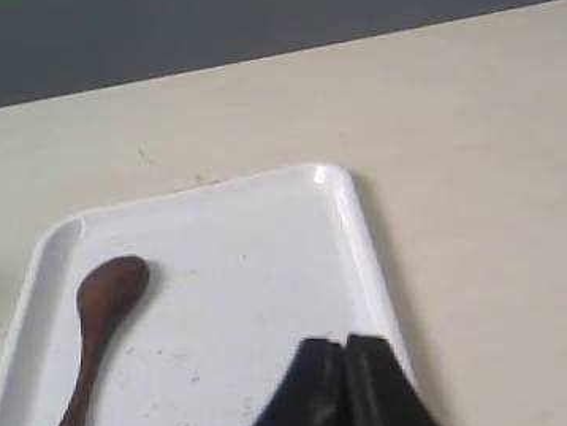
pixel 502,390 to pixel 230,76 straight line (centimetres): 40.2
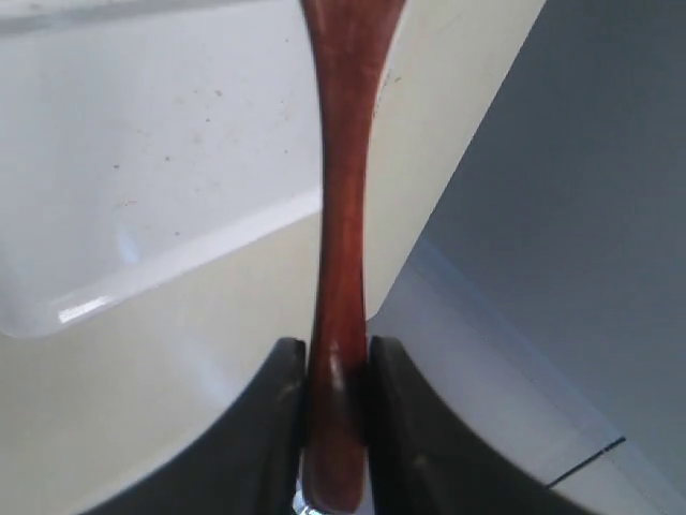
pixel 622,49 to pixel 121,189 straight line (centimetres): 61.3
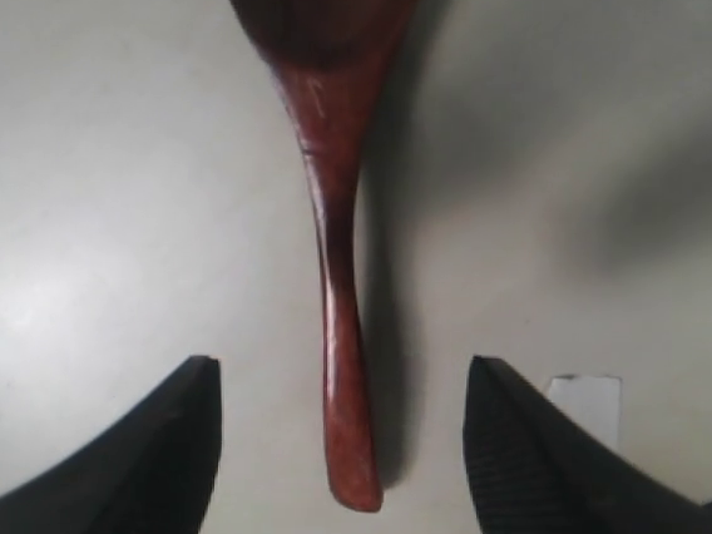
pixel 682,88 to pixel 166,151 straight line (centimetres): 10.9
